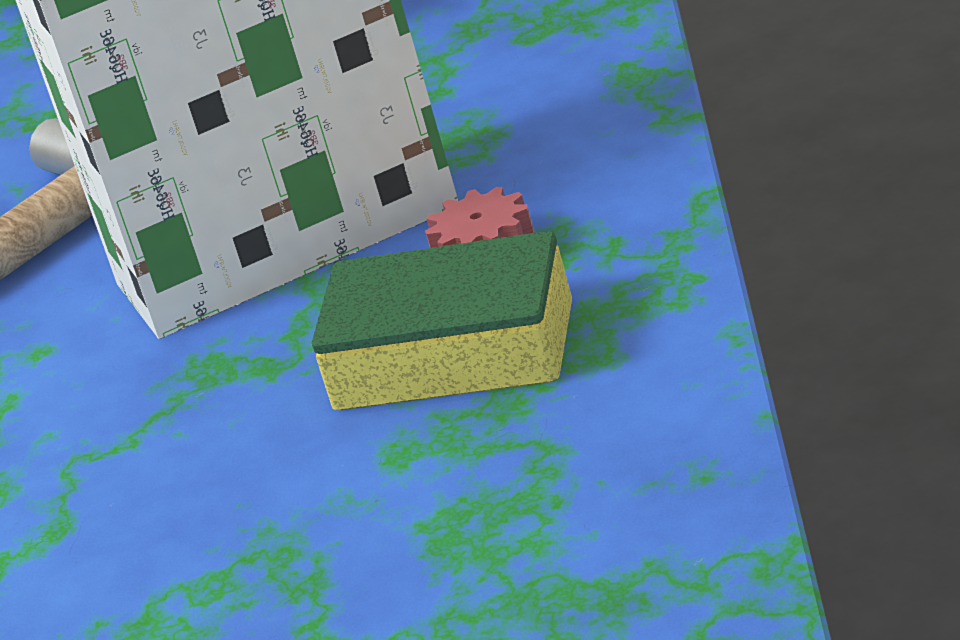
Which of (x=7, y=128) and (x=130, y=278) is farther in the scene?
(x=7, y=128)

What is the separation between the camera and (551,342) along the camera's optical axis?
1370 mm

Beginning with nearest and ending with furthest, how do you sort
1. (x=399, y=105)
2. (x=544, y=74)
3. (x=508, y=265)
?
(x=508, y=265) < (x=399, y=105) < (x=544, y=74)

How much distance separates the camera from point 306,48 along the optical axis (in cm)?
145.2

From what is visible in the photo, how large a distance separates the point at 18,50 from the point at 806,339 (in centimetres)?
108.8

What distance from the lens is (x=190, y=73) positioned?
1.434 m

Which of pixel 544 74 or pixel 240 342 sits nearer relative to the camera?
pixel 240 342

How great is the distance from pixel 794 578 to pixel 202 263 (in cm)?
37.1

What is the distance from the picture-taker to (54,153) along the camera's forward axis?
162.1 cm

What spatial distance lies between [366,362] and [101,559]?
0.140 m

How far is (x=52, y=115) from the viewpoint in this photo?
1701 millimetres

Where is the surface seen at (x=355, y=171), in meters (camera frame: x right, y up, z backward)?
(-0.057, 0.068, -1.489)

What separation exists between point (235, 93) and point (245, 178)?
0.138ft

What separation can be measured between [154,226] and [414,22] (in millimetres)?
281

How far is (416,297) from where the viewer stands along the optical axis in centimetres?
139.0

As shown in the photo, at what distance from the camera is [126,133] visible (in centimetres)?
143.4

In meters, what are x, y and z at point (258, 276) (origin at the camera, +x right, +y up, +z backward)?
(-0.102, 0.020, -1.491)

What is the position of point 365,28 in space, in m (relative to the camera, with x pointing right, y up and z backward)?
(-0.051, 0.131, -1.460)

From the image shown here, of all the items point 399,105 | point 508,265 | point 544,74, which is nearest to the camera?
point 508,265

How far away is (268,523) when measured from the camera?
134.1 cm

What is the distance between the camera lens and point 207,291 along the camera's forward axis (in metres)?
1.484

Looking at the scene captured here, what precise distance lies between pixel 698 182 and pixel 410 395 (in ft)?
0.618

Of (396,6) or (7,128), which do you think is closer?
(396,6)
